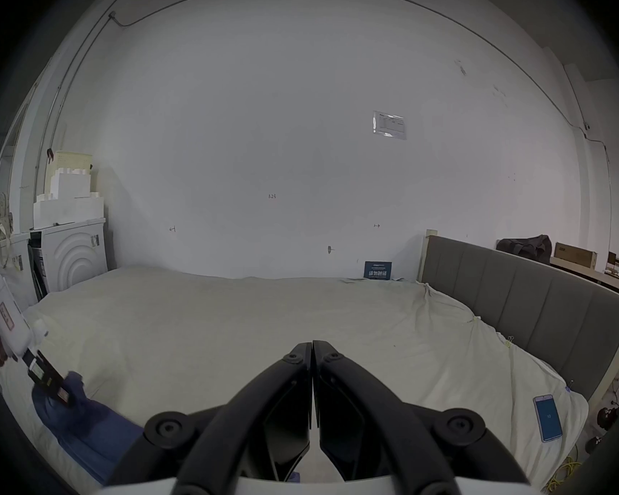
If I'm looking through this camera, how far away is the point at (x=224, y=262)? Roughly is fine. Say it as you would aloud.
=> one hundred sixteen centimetres
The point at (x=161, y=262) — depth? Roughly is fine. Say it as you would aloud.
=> one hundred fourteen centimetres
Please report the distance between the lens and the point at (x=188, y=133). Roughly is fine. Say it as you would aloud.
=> one hundred two centimetres
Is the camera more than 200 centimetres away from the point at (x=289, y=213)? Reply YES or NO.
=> NO
